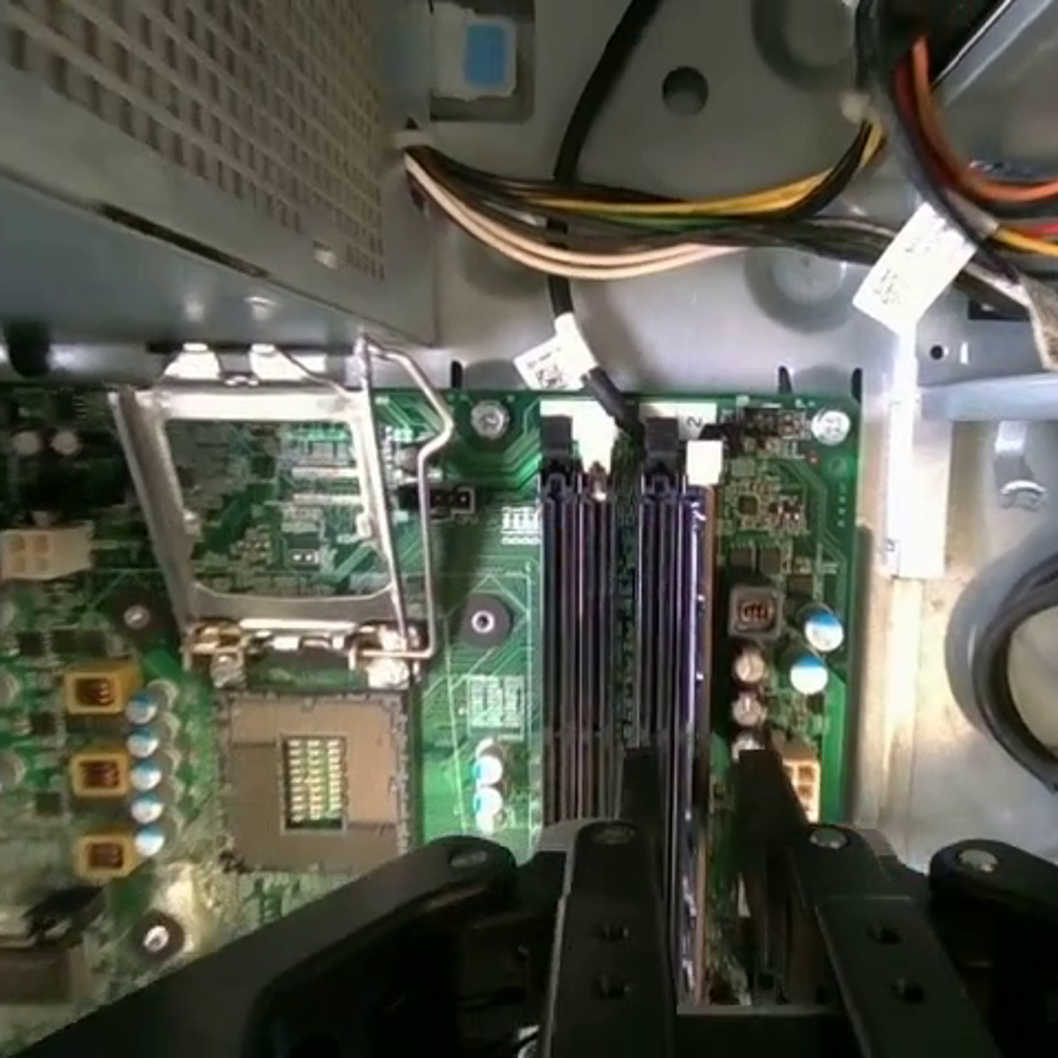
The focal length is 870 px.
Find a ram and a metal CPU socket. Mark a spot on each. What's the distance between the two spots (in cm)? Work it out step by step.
Ram: pixel (702, 640), depth ≈ 18.0 cm
Metal CPU socket: pixel (314, 772), depth ≈ 19.2 cm
Gap in the image plane ≈ 9.1 cm
Depth gap = 19.2 − 18.0 = 1.2 cm
Total distance = √(gap in the image plane² + depth gap²) = √(9.1² + 1.2²) = 9.2 cm
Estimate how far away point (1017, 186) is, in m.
0.155
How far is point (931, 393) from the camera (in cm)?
17.9
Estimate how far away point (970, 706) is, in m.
0.209
